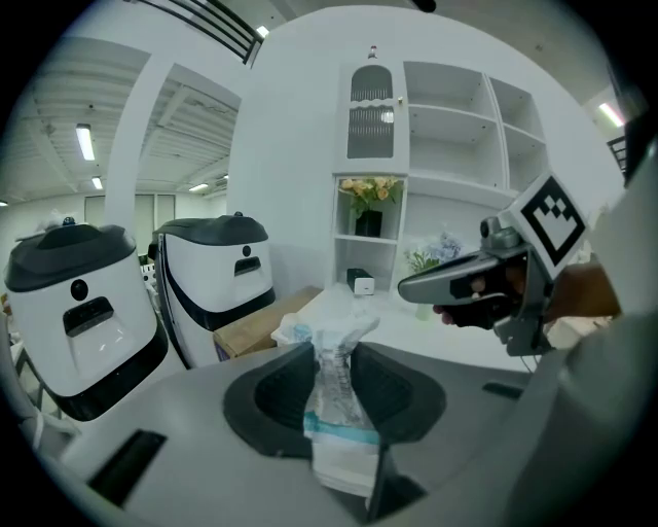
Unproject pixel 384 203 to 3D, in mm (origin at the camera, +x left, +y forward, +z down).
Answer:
(-251, 673, -280)

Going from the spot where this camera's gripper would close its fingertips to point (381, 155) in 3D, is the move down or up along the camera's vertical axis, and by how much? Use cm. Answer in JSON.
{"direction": "up", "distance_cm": 46.0}

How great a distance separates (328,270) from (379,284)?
303 mm

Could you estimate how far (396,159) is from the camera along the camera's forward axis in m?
0.486

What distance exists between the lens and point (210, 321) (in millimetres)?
555

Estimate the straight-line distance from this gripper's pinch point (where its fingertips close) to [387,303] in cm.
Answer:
55.7

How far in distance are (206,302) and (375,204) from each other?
873 millimetres

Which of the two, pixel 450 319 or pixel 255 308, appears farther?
pixel 255 308

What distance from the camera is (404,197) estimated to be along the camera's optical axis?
523 millimetres

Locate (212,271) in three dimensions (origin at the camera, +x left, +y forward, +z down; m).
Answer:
(0.488, 0.551, 0.033)

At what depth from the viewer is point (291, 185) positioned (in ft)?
3.122

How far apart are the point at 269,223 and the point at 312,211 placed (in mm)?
367

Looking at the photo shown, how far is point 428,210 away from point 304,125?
0.940m

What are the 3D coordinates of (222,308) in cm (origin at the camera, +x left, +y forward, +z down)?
(47.6, 59.2, 19.9)

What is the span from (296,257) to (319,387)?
38.64 inches

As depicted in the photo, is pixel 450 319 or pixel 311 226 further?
pixel 311 226

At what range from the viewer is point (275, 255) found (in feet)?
3.674

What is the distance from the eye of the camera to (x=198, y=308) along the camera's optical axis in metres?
0.533

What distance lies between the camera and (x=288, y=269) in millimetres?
1093

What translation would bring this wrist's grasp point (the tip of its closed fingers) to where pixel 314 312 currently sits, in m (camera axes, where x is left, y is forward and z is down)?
(0.063, 0.407, 0.116)

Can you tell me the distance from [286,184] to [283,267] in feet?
1.907

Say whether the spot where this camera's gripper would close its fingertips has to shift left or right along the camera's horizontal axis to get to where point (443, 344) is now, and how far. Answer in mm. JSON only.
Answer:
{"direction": "right", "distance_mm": 316}

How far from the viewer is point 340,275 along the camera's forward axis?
809 mm

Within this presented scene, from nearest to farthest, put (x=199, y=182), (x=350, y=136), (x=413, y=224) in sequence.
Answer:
(x=350, y=136) < (x=413, y=224) < (x=199, y=182)

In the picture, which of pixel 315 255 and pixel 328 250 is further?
pixel 315 255

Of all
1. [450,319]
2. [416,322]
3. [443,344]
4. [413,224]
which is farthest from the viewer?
[413,224]

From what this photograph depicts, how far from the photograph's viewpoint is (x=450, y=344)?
35.2 cm
